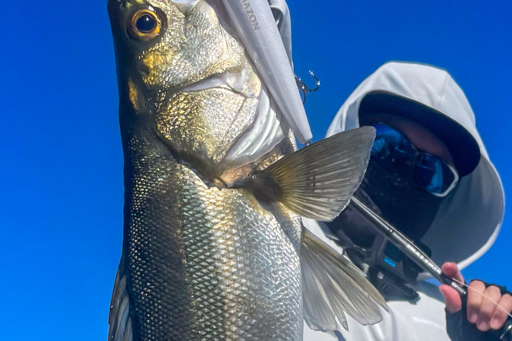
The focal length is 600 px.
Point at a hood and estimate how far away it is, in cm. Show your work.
Location: (472, 190)
Endpoints: (393, 62), (486, 250)
Apparent size = √((486 − 393)² + (250 − 62)²) = 210 px
Real size ≈ 30.6 cm
Distance from the camera = focal length × real size / apparent size = 600 × 30.6 / 210 = 87.4 cm
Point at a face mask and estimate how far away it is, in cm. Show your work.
Location: (388, 205)
Endpoints: (328, 222), (442, 198)
Apparent size = √((442 − 328)² + (222 − 198)²) = 116 px
Real size ≈ 14.4 cm
Distance from the camera = focal length × real size / apparent size = 600 × 14.4 / 116 = 74.5 cm
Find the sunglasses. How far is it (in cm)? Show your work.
Location: (413, 159)
Endpoints: (372, 125), (453, 187)
Apparent size = √((453 − 372)² + (187 − 125)²) = 102 px
Real size ≈ 12.6 cm
Distance from the camera = focal length × real size / apparent size = 600 × 12.6 / 102 = 74.1 cm
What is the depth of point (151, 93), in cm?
43.1
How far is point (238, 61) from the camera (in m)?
0.435
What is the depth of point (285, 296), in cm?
39.7
